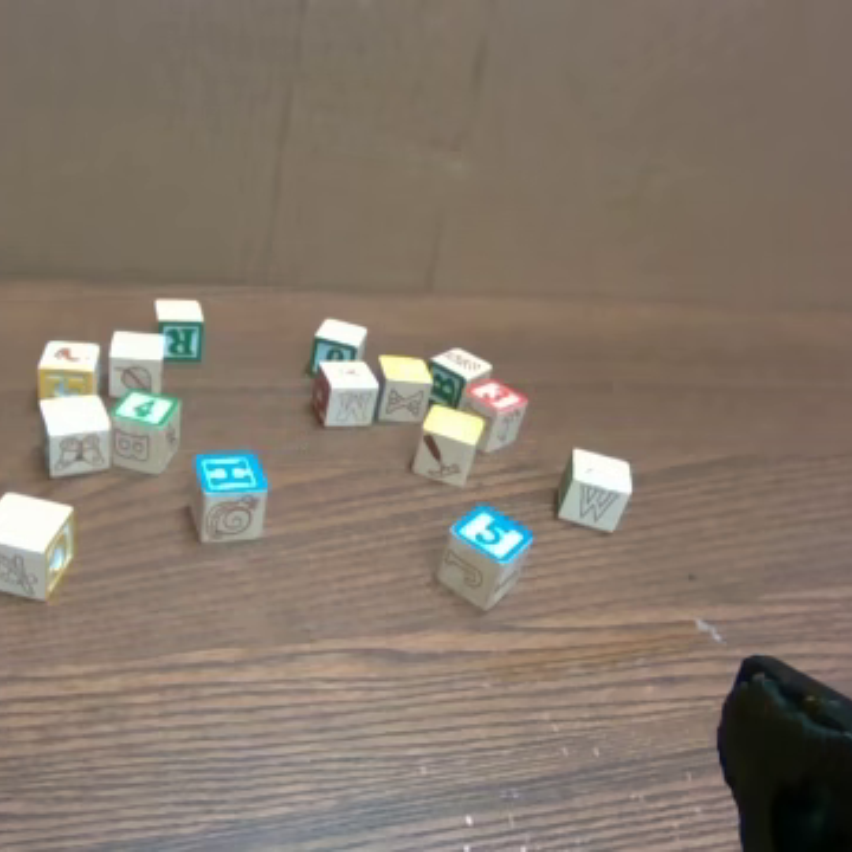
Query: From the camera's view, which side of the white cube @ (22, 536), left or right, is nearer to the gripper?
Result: Right
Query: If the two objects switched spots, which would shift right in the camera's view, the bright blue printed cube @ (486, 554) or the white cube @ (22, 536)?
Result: The white cube
